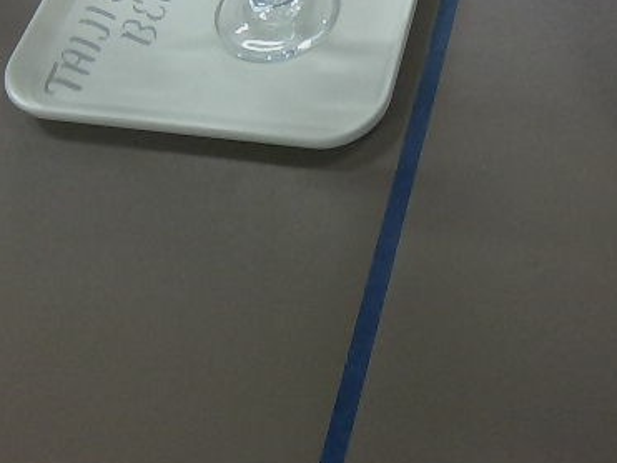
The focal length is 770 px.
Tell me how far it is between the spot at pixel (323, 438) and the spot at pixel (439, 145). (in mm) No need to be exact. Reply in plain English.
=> Taking depth into account, the spot at pixel (323, 438) and the spot at pixel (439, 145) are 137 mm apart.
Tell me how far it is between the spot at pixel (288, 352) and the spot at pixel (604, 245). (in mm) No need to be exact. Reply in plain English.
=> Taking depth into account, the spot at pixel (288, 352) and the spot at pixel (604, 245) are 140 mm apart.
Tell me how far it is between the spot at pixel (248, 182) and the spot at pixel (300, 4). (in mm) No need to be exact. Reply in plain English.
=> Taking depth into account, the spot at pixel (248, 182) and the spot at pixel (300, 4) are 106 mm apart.
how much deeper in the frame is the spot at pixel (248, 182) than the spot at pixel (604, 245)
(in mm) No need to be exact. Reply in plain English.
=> Relative to the spot at pixel (604, 245), the spot at pixel (248, 182) is further back by 56 mm.
